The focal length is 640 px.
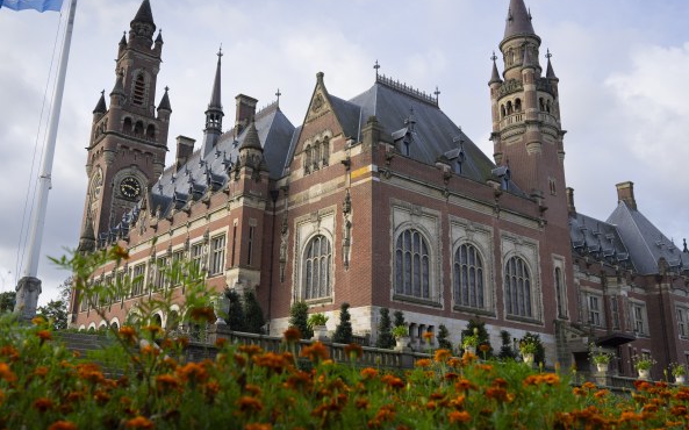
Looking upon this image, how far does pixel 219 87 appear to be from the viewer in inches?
2520

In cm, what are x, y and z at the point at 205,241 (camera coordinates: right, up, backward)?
(-903, -169, -4109)

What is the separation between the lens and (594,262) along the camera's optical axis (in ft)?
192

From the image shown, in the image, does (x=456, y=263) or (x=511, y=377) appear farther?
(x=456, y=263)

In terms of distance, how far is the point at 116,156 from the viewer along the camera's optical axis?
60.7m

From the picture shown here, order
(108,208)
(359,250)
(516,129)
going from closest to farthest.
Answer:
1. (359,250)
2. (516,129)
3. (108,208)

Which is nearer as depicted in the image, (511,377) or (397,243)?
(511,377)

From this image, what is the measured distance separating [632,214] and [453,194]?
41.3 meters

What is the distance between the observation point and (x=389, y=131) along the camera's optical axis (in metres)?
38.0

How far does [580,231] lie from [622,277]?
5.74m

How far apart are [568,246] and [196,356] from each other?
32.3 meters

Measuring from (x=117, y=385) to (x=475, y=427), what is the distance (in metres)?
3.58

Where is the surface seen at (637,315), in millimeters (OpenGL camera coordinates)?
(26527, -9134, -59957)

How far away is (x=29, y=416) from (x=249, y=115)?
49.6 meters

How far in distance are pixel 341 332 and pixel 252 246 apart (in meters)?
9.16

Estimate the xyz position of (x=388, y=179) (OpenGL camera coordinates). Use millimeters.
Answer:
(2295, 1862, -33929)

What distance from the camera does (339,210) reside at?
34.6 meters

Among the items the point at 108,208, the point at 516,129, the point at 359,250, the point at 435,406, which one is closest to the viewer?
the point at 435,406

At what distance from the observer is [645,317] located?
199 ft

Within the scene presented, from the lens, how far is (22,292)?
62.4ft

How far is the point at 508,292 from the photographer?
38862mm

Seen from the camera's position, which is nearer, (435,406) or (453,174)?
(435,406)

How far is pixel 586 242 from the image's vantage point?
197ft
